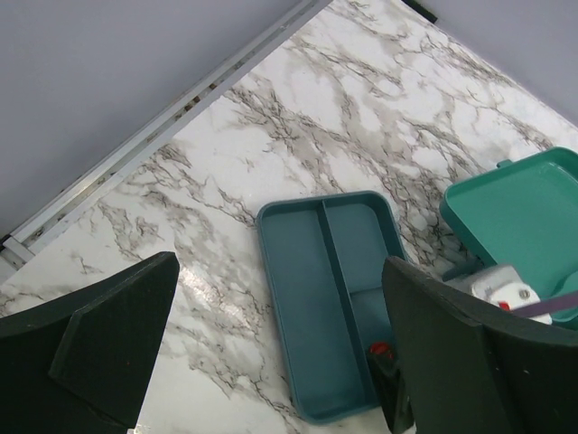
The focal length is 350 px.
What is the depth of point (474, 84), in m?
0.561
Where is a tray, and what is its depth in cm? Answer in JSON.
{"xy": [326, 246], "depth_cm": 39.9}
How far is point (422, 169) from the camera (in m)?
0.473
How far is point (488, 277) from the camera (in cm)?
21.8
